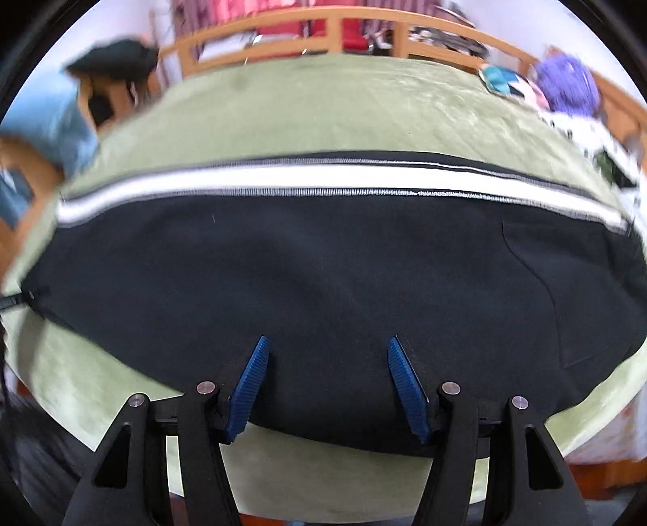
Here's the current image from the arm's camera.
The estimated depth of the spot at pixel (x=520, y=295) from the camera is 5.9 inches.
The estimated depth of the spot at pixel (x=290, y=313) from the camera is 6.1 inches.
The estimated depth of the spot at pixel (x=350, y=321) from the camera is 5.8 inches.
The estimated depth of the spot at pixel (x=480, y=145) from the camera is 12.3 inches.
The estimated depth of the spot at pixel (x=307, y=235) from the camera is 7.2 inches.
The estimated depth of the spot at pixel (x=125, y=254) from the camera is 7.6 inches.
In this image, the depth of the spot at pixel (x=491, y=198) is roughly 7.6 inches.
